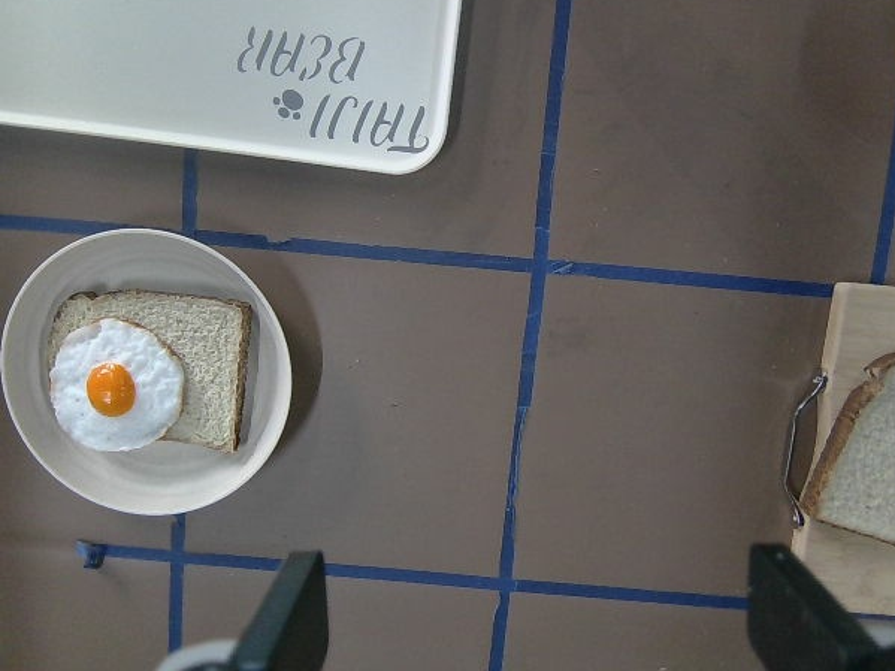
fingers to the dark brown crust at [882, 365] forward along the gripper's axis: 31 centimetres
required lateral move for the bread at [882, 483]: right
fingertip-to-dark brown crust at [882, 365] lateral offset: right by 26 centimetres
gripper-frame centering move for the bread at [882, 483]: right by 26 centimetres, down by 9 centimetres
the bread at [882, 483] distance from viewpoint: 48 centimetres
